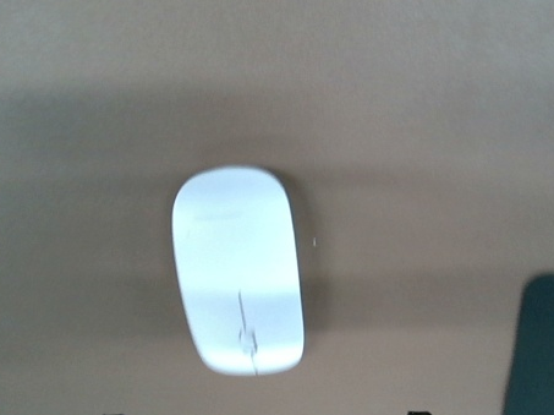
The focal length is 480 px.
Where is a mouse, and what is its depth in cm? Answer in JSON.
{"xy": [234, 228], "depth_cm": 22.5}
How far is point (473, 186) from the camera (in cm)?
23.2
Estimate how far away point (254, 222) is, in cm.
22.5
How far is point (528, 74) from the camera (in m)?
0.213
